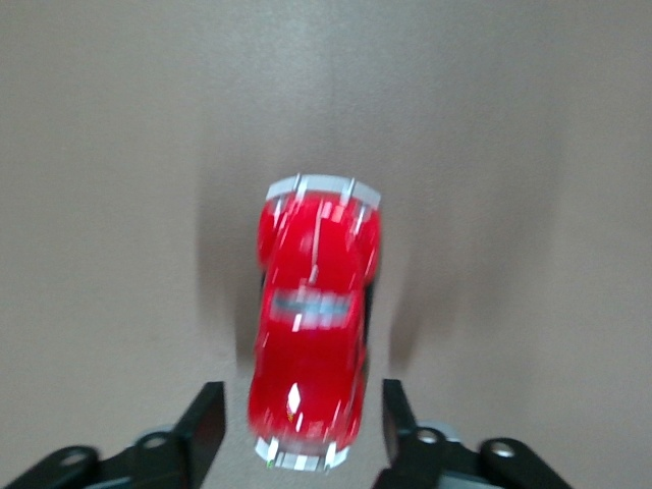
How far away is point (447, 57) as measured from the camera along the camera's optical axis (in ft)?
0.484

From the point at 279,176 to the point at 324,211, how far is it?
33 mm

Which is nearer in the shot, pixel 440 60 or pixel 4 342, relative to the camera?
pixel 440 60

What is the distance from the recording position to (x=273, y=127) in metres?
0.153

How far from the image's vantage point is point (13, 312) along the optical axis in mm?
167

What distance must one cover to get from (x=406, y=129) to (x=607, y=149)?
0.252ft

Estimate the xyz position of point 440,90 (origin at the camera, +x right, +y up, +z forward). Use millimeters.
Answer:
(42, 60, 149)

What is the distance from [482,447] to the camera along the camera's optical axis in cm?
10.5

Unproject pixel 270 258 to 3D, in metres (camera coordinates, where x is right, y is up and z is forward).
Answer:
(-0.020, -0.003, 0.137)

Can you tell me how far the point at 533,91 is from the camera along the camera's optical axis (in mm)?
148

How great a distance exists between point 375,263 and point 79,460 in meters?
0.107

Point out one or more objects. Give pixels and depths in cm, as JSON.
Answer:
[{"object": "toy", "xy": [315, 325], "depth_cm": 13.0}]

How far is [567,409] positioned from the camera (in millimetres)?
163

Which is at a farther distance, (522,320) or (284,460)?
(522,320)

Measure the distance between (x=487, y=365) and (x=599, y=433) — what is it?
2.21 inches

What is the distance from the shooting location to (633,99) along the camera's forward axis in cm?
14.7

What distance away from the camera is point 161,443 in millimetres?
112
